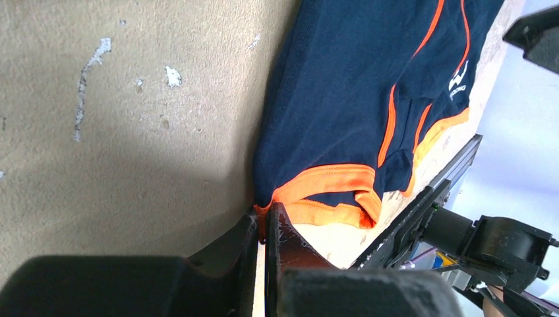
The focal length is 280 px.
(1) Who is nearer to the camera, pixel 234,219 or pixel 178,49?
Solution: pixel 178,49
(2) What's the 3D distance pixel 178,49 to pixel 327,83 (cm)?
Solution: roughly 7.8 cm
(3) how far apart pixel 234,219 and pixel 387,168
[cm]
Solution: roughly 17.1 cm
